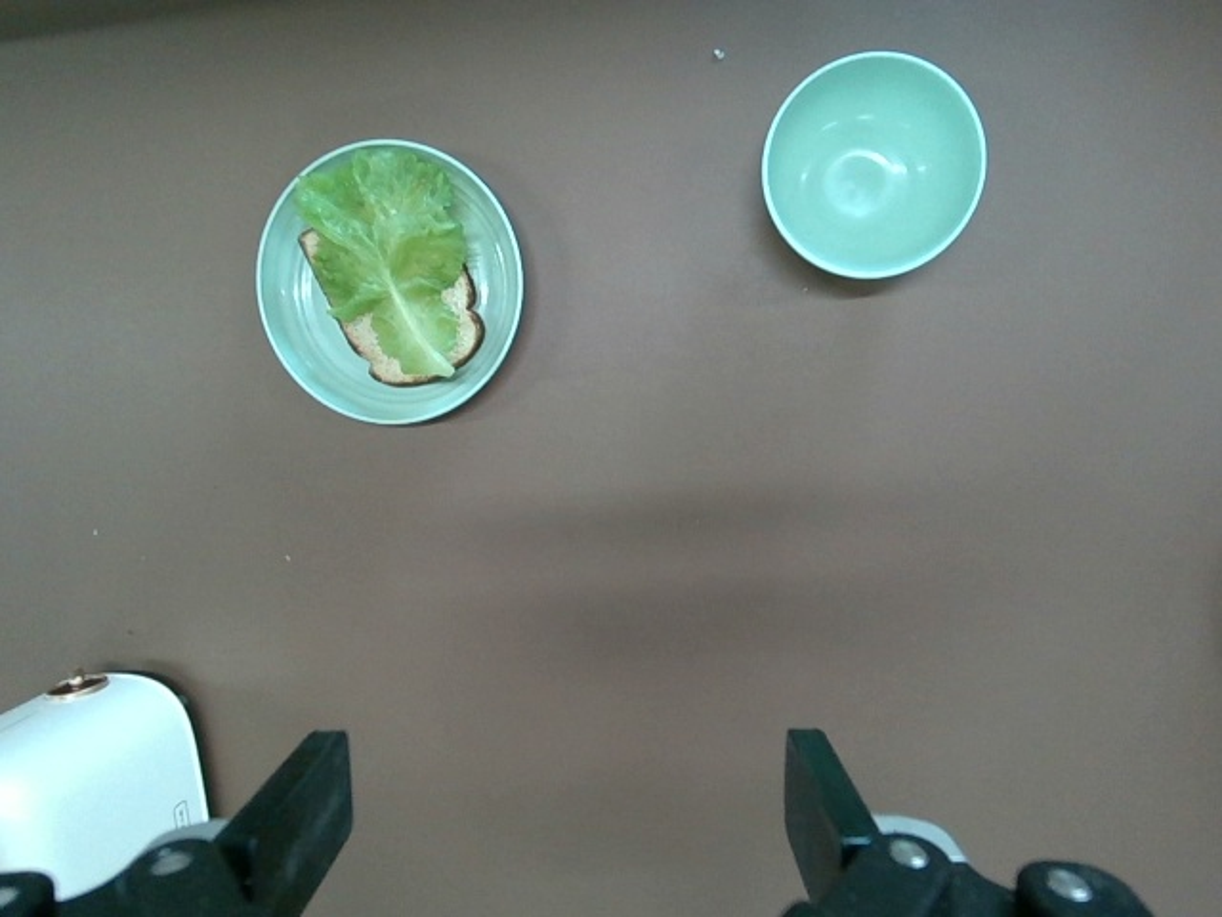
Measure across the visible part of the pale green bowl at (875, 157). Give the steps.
Real size ≈ 13.5 cm
Edges: (762, 165), (986, 165)
Size in pixels = 986 - 762 = 224 px
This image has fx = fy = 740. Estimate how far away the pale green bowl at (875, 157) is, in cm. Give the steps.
Depth = focal length × real size / size in pixels = 740 × 13.5 / 224 = 44.6 cm
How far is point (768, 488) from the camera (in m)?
0.540
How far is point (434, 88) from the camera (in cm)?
53.6
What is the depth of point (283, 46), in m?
0.546
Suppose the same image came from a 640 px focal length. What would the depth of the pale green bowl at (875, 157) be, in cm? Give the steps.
Depth = focal length × real size / size in pixels = 640 × 13.5 / 224 = 38.6 cm
